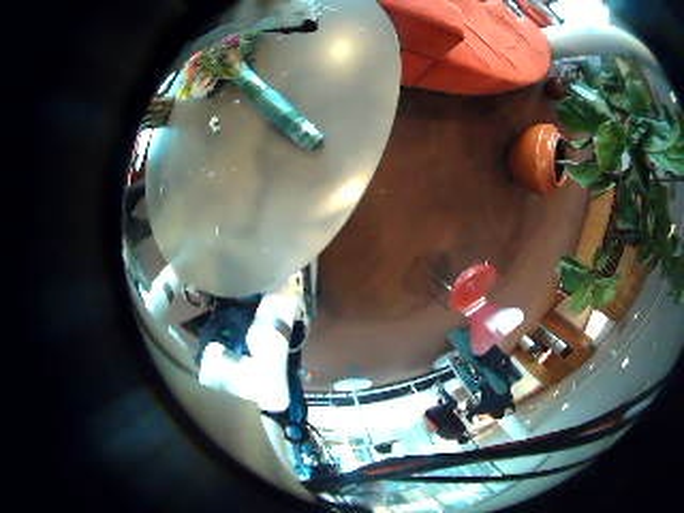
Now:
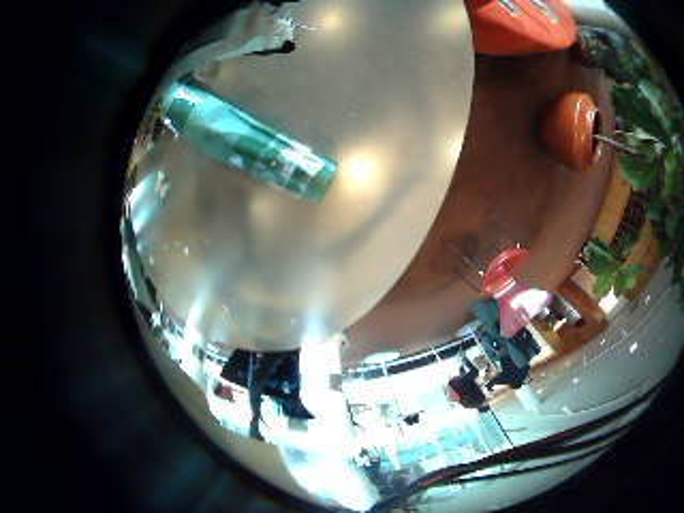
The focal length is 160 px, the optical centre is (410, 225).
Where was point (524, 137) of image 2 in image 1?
[493, 168]
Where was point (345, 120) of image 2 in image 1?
[331, 121]
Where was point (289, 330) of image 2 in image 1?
[260, 262]
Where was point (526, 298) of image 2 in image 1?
[500, 318]
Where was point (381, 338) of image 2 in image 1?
[351, 363]
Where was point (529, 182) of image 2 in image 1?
[498, 210]
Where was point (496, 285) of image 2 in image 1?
[467, 302]
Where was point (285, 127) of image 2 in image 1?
[305, 119]
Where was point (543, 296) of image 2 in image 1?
[519, 316]
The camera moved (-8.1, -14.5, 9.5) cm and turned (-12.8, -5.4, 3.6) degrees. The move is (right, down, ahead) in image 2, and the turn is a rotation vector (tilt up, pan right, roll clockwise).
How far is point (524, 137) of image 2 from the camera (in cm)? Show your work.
In image 1: (493, 168)
Lens distortion: too large to triangulate
Depth ≈ 100.5 cm
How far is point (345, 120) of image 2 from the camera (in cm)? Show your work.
In image 1: (331, 121)
Lens distortion: too large to triangulate
Depth ≈ 10.8 cm
